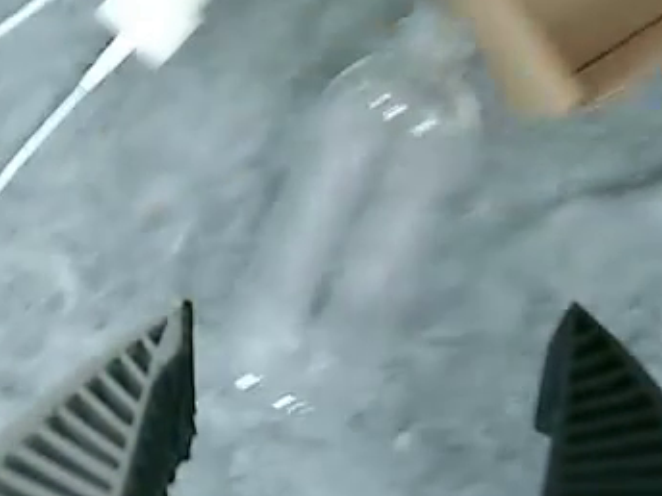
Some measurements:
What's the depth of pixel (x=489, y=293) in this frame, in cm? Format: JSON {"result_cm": 24.8}
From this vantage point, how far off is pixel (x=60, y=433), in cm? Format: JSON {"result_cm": 10.2}
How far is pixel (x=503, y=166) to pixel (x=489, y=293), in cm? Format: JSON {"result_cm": 3.6}
